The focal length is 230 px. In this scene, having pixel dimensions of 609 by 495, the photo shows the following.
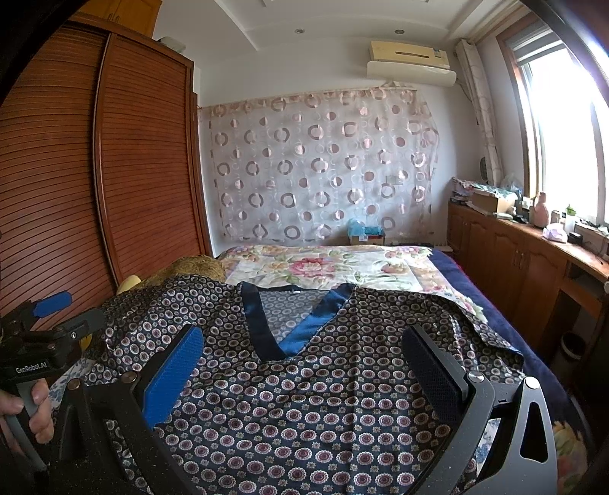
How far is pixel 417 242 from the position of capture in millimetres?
2044

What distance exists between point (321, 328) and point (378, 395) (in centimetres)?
15.0

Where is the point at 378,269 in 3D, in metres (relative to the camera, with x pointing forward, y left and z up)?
(1.175, -0.399, -0.040)

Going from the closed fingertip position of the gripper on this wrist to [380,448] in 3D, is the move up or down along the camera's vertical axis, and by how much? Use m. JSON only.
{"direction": "down", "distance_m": 0.137}

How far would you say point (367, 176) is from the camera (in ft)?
6.407

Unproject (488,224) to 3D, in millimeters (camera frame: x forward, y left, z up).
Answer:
(1276, -1329, 265)

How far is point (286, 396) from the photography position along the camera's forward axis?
0.236 meters

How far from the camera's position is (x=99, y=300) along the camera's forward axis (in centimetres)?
64.9

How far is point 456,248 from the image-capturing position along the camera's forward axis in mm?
1788

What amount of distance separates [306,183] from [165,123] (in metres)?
1.345

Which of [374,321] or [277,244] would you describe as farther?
[277,244]

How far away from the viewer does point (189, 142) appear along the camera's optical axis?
45.99 inches

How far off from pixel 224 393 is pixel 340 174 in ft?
6.642

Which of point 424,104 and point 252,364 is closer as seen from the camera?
point 252,364

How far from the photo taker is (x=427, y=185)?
1864mm

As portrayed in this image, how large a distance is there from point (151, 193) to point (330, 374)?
109.8 cm

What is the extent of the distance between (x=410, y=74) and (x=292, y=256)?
6.181 feet

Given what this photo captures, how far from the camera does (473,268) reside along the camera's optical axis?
1.503m

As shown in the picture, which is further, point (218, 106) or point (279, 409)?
point (218, 106)

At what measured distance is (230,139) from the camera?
1.991 m

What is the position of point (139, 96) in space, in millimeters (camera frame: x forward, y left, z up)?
(704, 754, 766)

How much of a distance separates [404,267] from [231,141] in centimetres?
187.9

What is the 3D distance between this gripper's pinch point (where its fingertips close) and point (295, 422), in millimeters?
147

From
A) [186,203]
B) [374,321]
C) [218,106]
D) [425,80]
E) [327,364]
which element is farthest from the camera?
[218,106]

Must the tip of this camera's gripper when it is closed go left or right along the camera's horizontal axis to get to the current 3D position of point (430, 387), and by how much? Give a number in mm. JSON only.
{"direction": "right", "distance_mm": 50}

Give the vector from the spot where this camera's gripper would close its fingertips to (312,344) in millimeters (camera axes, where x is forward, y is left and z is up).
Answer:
(194, -15, -82)

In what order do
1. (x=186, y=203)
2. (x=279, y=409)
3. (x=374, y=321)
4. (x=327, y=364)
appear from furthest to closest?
1. (x=186, y=203)
2. (x=374, y=321)
3. (x=327, y=364)
4. (x=279, y=409)
